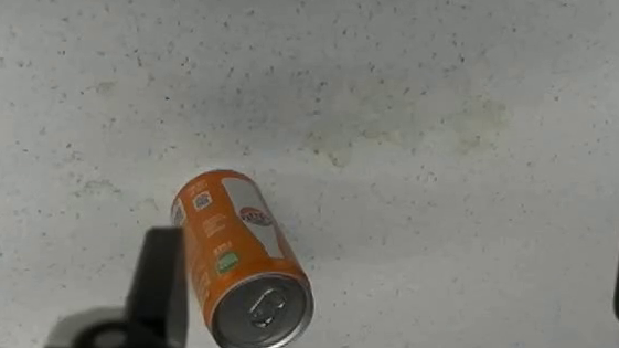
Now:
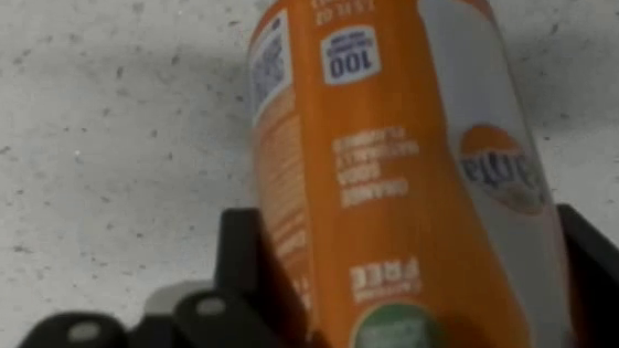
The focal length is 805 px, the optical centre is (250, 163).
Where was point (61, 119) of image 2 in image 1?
[117, 294]
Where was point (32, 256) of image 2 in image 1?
out of view
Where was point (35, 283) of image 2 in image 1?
out of view
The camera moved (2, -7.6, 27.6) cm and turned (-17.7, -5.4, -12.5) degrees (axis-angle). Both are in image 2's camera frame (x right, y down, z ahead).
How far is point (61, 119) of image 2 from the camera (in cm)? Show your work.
Same point in image 1: (117, 294)
Lens distortion: small
Without the rotation = (117, 294) rotated by (17.7, 5.4, 12.5) degrees = (196, 22)
Parallax in x = 196 - 61 = 135 px
Pixels from centre = 196 - 250 = -54 px
Depth = (focal length * move right - pixels from centre * move ahead) / parallax = (805 * 2 - (-54) * 27.6) / 135 = (1610 - (-1490.4)) / 135 = 3100.4 / 135 = 23.0 cm
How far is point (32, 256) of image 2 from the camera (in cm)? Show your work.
Same point in image 1: out of view, so can't triangulate
Depth by eye ≈ 27.6 cm
